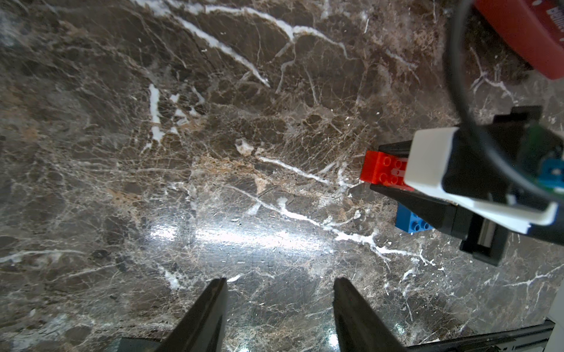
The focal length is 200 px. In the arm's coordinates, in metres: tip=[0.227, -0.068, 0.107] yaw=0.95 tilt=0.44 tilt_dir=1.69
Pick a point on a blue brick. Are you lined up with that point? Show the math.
Blue brick: at (410, 223)
Spot straight below the gripper: (245, 214)
Error right in the image: about 0.193 m
Error up in the image: about -0.028 m
Image right, in the arm's axes = (cos(yaw), sin(yaw)) = (cos(0.95), sin(0.95)) = (0.582, 0.813)
Image up, in the arm's axes = (-sin(yaw), cos(yaw)) = (-0.813, 0.582)
Move = error right * image right + error up * image up = 0.193 * (0.582, 0.813) + (-0.028) * (-0.813, 0.582) = (0.135, 0.141) m
New position = tip + move = (0.227, -0.068) + (0.135, 0.141) = (0.362, 0.073) m
Distance to move = sqrt(0.135^2 + 0.141^2) = 0.195 m
Lined up (within 0.02 m)? 0.195 >= 0.02, so no
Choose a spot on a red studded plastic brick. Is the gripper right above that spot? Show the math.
Red studded plastic brick: at (384, 166)
Spot straight below the gripper: (245, 214)
Error right in the image: about 0.143 m
Error up in the image: about 0.039 m
Image right, in the arm's axes = (cos(yaw), sin(yaw)) = (cos(0.95), sin(0.95)) = (0.582, 0.813)
Image up, in the arm's axes = (-sin(yaw), cos(yaw)) = (-0.813, 0.582)
Move = error right * image right + error up * image up = 0.143 * (0.582, 0.813) + 0.039 * (-0.813, 0.582) = (0.052, 0.139) m
New position = tip + move = (0.227, -0.068) + (0.052, 0.139) = (0.279, 0.071) m
Distance to move = sqrt(0.052^2 + 0.139^2) = 0.148 m
Lined up (within 0.02 m)? 0.148 >= 0.02, so no
